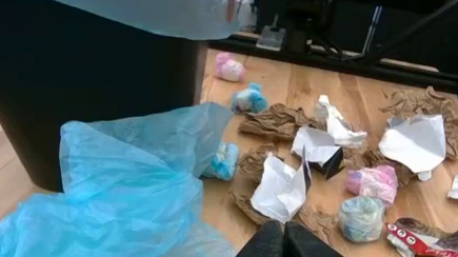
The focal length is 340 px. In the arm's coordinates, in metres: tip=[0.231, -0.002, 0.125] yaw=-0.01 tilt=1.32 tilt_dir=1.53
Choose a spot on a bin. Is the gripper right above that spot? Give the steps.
Bin: at (74, 77)
Where the gripper would land: below the image
Offset right in the image: about -0.132 m
Offset up in the image: about 0.146 m
Image right, in the arm's axes = (cos(yaw), sin(yaw)) = (cos(-0.01), sin(-0.01)) = (1.000, -0.010)
Image up, in the arm's axes = (-sin(yaw), cos(yaw)) = (0.010, 1.000)
Move = offset right * image right + offset up * image up = -0.132 * (1.000, -0.010) + 0.146 * (0.010, 1.000) = (-0.131, 0.147) m
New position = tip + move = (0.231, -0.002) + (-0.131, 0.147) = (0.100, 0.145) m
Length of the move = sqrt((-0.131)^2 + 0.147^2) = 0.197 m
Lined up (within 0.02 m)? 0.197 >= 0.02, so no
